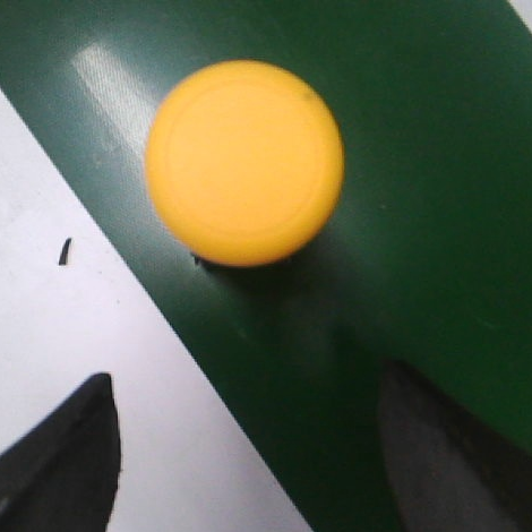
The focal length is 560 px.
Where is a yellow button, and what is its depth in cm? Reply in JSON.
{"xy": [245, 146], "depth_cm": 8.1}
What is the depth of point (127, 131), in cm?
18.0
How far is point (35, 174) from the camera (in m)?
0.250
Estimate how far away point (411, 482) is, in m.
0.098
